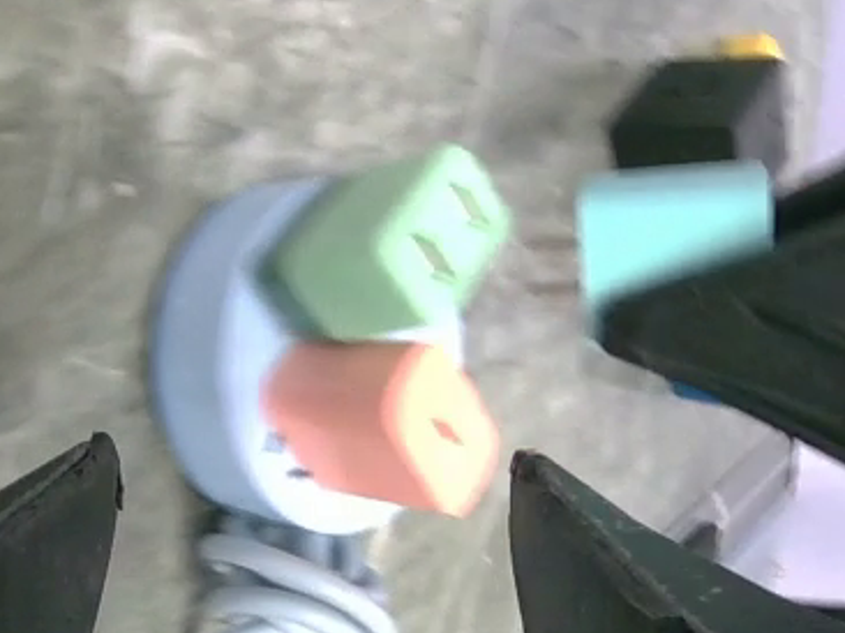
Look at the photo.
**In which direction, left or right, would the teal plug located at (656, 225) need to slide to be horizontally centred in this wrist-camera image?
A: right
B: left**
B

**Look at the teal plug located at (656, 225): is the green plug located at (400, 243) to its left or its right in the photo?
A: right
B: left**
B

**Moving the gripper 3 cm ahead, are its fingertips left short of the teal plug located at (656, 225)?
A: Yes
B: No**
A

